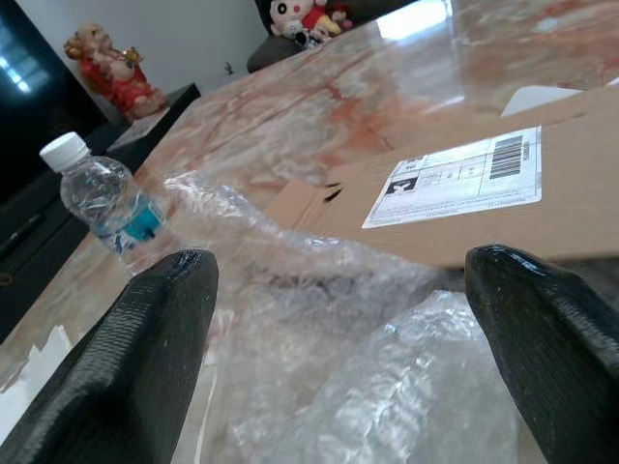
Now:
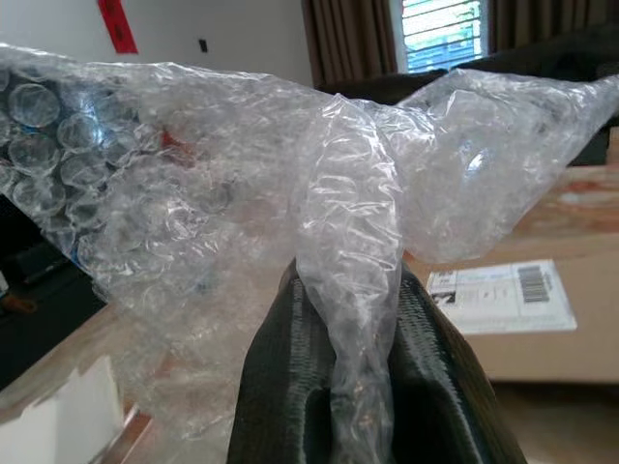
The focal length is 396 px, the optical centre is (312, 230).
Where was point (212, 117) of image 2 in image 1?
out of view
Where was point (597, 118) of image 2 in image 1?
out of view
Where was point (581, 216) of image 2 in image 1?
[562, 43]
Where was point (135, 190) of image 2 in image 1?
out of view
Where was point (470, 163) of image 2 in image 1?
out of view
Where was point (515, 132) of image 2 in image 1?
out of view
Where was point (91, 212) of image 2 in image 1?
out of view
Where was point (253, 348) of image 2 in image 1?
on the gripper
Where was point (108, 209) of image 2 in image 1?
out of view
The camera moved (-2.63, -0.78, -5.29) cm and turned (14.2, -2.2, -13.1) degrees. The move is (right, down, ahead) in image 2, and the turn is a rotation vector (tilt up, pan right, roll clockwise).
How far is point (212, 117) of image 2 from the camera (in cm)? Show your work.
In image 1: out of view, so can't triangulate
Depth ≈ 11.4 cm
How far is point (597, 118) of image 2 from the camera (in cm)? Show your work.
In image 1: out of view, so can't triangulate
Depth ≈ 11.7 cm
